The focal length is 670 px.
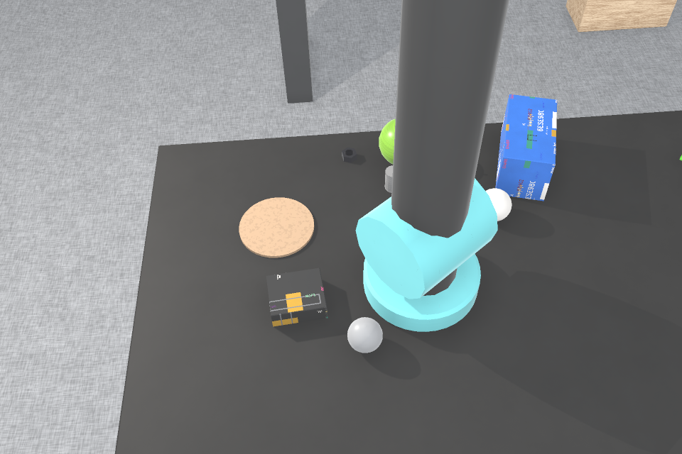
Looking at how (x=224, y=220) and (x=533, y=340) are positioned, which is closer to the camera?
(x=533, y=340)

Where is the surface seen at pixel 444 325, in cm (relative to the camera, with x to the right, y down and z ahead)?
(11.9, 11.3, 77.3)

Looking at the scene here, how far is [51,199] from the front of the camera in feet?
6.67

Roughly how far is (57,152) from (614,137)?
5.804 feet

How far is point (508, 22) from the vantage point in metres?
2.53

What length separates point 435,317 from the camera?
2.480 feet

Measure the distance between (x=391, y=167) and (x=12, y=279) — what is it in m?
1.38

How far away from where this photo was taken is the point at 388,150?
0.91 meters

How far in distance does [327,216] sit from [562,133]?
0.37 m

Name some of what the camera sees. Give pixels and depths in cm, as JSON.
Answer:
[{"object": "coaster", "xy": [276, 227], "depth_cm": 87.9}]

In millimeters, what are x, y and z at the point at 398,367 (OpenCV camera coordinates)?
(65, 158, 754)

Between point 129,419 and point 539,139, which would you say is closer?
point 129,419

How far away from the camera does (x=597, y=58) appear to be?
238.3cm

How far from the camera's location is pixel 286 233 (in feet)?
2.86

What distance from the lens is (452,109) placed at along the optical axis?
1.805ft

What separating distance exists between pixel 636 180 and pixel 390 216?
424 mm

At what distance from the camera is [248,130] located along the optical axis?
2201 mm

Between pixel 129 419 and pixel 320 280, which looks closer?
pixel 129 419
